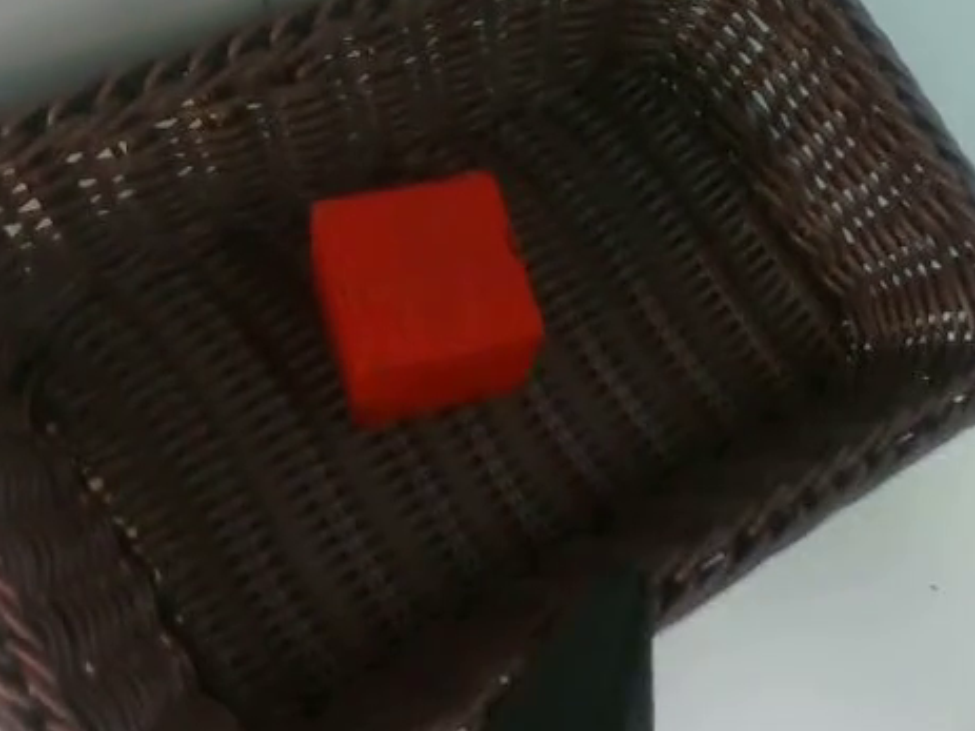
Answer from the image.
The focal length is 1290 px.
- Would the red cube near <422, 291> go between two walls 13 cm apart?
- yes
